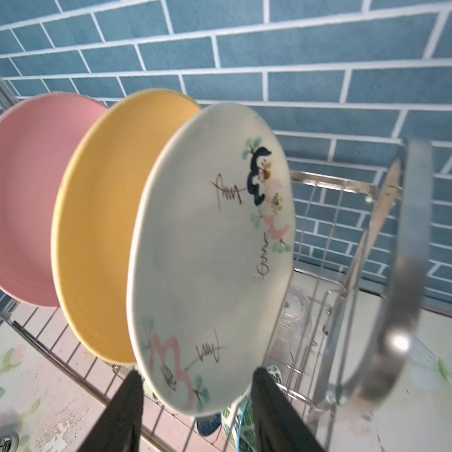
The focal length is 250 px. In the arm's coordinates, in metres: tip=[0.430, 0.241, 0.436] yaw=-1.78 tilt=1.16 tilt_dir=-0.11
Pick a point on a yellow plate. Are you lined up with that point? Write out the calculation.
Yellow plate: pixel (99, 234)
Going straight down, the gripper lands at: (249, 440)
Error right in the picture ≈ -0.058 m
Error up in the picture ≈ 0.080 m
Picture right, in the arm's axes = (cos(yaw), sin(yaw)) = (cos(-1.78), sin(-1.78)) = (-0.208, -0.978)
Picture up, in the arm's axes = (-sin(yaw), cos(yaw)) = (0.978, -0.208)
Move = error right × picture right + error up × picture up = -0.058 × (-0.208, -0.978) + 0.080 × (0.978, -0.208) = (0.090, 0.040) m
Target = tip + move = (0.430, 0.241) + (0.090, 0.040) = (0.520, 0.281) m
Distance to move = √(0.090² + 0.040²) = 0.098 m
Lined up (within 0.02 m)? 0.098 ≥ 0.02, so no
